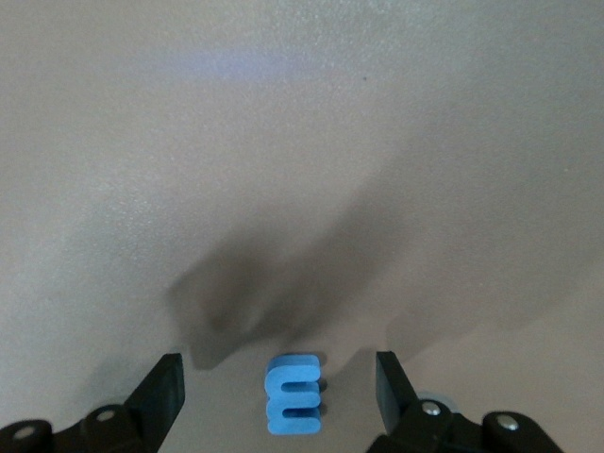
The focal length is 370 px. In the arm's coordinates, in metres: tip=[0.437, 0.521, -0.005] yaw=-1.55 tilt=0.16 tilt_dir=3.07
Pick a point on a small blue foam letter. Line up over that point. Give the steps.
Small blue foam letter: pixel (293, 375)
Where the gripper would land: (280, 360)
Offset right in the image ≈ 0.006 m
Offset up in the image ≈ 0.000 m
Image right, in the arm's axes = (cos(yaw), sin(yaw)) = (cos(-1.55), sin(-1.55)) = (0.021, -1.000)
Image up, in the arm's axes = (-sin(yaw), cos(yaw)) = (1.000, 0.021)
Move = offset right × image right + offset up × image up = 0.006 × (0.021, -1.000) + 0.000 × (1.000, 0.021) = (0.000, -0.006) m
New position = tip + move = (0.437, 0.521) + (0.000, -0.006) = (0.437, 0.515) m
Distance to move = √(0.000² + (-0.006)²) = 0.006 m
Lined up before moving (within 0.02 m)? 0.006 < 0.02, so yes
